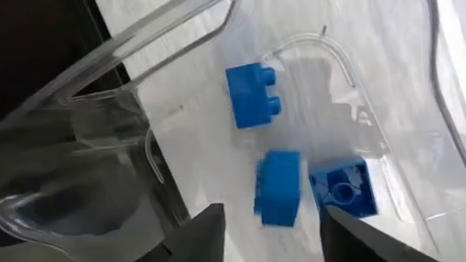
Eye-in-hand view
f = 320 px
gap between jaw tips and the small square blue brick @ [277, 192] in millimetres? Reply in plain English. Something like 62 mm.
